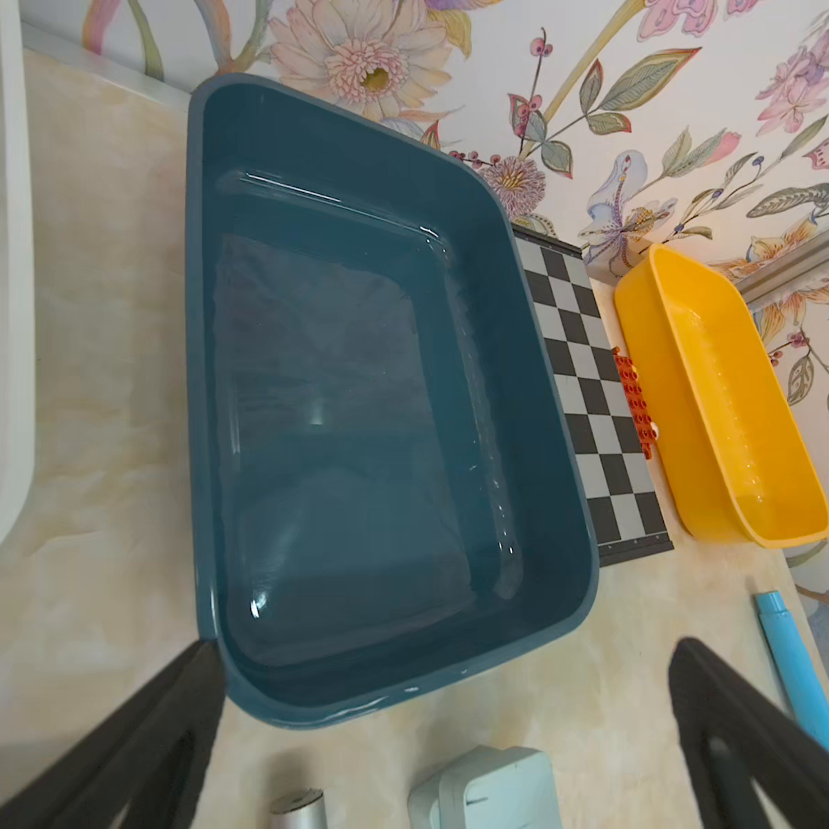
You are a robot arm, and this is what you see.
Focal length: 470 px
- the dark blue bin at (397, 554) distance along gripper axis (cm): 17
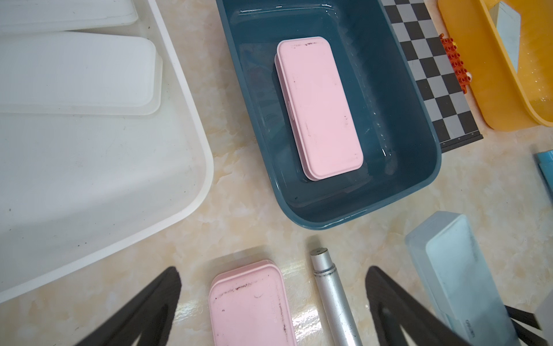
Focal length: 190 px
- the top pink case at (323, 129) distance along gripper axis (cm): 20
